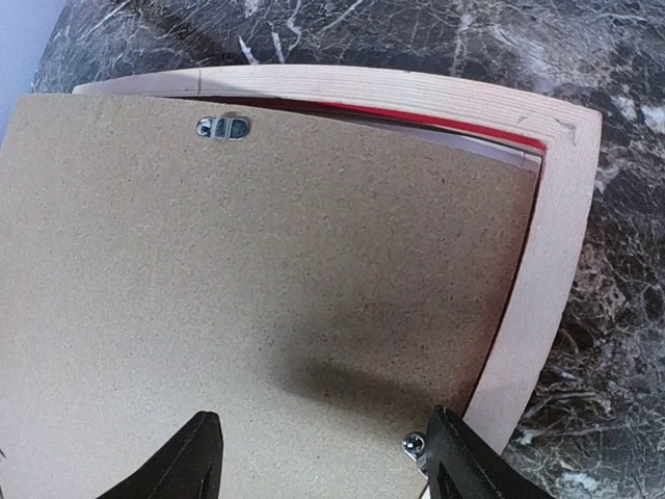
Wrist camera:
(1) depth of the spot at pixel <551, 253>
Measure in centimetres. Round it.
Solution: ~9 cm.
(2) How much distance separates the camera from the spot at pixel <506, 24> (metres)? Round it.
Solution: ~0.11 m.
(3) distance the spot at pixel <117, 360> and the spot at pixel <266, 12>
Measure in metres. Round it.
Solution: ~0.18 m.
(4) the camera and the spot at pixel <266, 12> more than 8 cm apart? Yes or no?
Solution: Yes.
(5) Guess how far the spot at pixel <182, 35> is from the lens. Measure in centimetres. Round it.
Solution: ~19 cm.
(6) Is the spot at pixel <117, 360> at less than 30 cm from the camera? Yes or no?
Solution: Yes.
